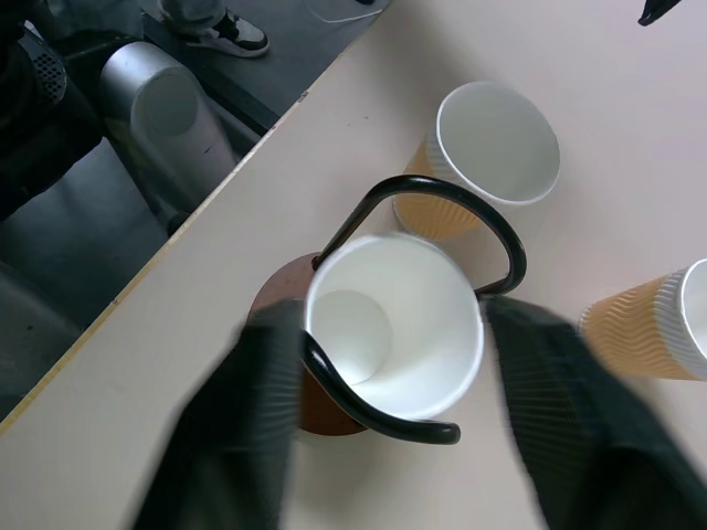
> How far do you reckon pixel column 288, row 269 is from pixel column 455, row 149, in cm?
12 cm
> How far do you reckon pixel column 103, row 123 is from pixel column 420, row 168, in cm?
30 cm
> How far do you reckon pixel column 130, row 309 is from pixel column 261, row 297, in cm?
7 cm
